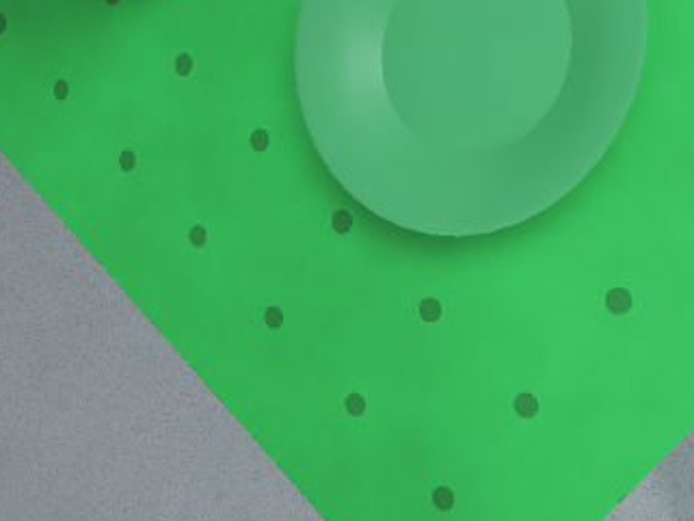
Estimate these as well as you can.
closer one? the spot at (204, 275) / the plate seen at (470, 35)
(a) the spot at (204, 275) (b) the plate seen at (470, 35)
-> (b)
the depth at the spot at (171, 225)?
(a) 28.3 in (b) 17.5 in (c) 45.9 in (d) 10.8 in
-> (b)
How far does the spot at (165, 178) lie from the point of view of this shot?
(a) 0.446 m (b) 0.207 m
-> (a)
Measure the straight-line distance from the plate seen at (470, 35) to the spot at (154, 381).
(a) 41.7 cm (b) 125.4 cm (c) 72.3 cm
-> (b)
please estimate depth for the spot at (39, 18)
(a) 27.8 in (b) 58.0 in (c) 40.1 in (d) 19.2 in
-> (d)
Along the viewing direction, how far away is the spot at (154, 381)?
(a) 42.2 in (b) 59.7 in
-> (b)
